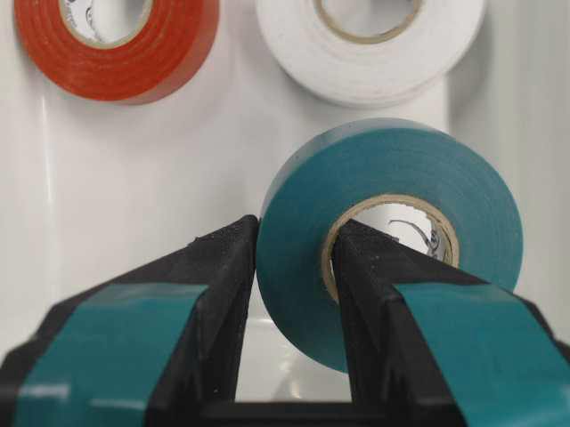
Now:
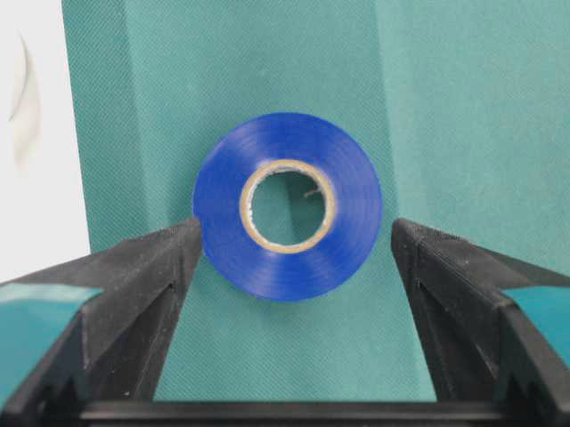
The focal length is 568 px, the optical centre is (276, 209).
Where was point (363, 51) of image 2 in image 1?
out of view
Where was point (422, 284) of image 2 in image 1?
on the gripper
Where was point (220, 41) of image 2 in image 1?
out of view
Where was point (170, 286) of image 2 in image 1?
on the gripper
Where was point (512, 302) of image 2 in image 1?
on the gripper
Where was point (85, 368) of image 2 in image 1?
on the gripper
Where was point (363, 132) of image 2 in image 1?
out of view
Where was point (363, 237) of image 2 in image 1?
out of view
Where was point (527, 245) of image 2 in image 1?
out of view
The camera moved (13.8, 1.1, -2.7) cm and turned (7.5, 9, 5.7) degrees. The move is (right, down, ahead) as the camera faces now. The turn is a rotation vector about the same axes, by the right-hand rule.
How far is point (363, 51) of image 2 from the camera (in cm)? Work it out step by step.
Same point in image 1: out of view, so can't triangulate
Depth ≈ 24.4 cm
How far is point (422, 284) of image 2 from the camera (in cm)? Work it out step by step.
Same point in image 1: it moves with the camera, so can't triangulate
Depth ≈ 14.2 cm
